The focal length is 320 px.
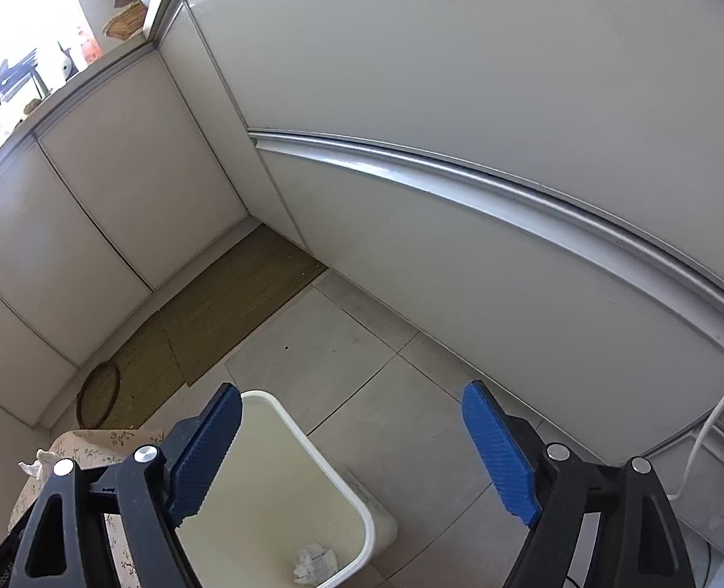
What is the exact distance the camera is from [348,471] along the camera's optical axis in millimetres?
501

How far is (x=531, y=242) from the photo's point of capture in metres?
0.229

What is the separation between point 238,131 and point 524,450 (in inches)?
26.36

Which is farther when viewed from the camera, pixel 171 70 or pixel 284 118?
pixel 171 70

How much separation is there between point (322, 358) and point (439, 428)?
28.5 centimetres

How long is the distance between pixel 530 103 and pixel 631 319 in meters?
0.169

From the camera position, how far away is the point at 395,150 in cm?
28.9

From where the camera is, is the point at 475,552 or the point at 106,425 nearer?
the point at 475,552

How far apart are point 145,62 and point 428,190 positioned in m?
0.864

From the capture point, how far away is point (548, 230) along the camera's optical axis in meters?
0.208

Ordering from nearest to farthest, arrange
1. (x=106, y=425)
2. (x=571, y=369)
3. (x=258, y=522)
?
1. (x=571, y=369)
2. (x=258, y=522)
3. (x=106, y=425)

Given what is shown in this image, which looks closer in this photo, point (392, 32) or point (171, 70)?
point (392, 32)

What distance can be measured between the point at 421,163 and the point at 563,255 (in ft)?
0.467

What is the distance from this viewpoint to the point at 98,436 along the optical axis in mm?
415

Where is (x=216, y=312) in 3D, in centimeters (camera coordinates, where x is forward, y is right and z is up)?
(86.0, -41.3, -5.2)

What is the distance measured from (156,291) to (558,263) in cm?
107.4

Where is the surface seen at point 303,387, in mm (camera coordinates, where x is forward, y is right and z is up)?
(636, -120, -191)

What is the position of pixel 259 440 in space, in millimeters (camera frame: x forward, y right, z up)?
(367, -129, -186)

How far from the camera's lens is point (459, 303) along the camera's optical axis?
1.261 ft

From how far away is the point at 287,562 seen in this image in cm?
38.1

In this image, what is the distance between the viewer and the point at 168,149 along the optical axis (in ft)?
2.393

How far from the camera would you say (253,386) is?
667 millimetres

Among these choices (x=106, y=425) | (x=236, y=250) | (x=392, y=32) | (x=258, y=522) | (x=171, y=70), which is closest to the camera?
(x=392, y=32)
